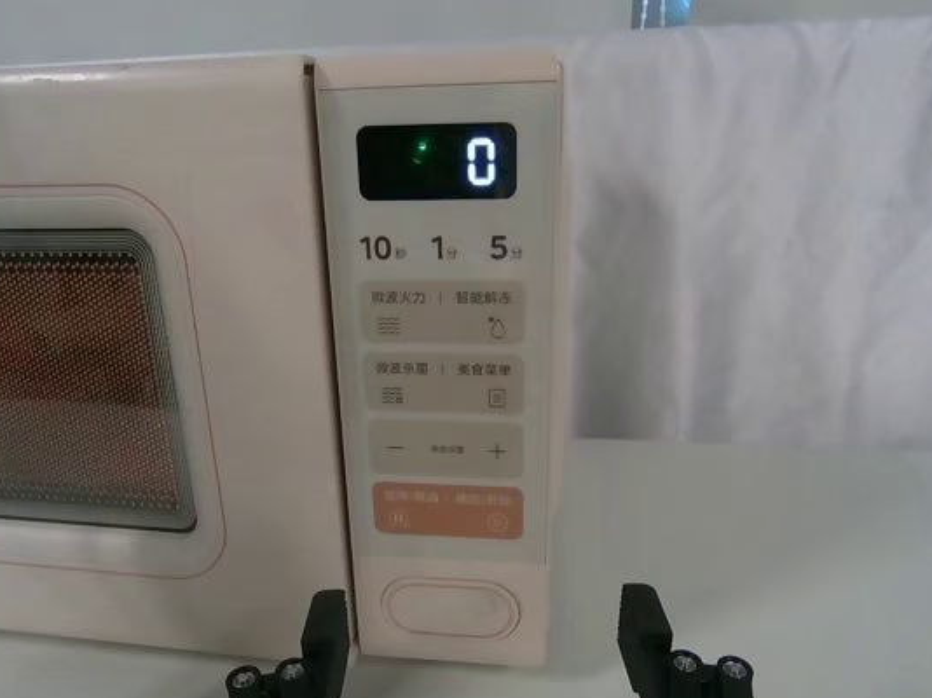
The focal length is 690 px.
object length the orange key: 5.9 cm
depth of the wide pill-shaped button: 28.3 cm
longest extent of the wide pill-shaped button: 5.6 cm
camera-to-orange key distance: 26.7 cm
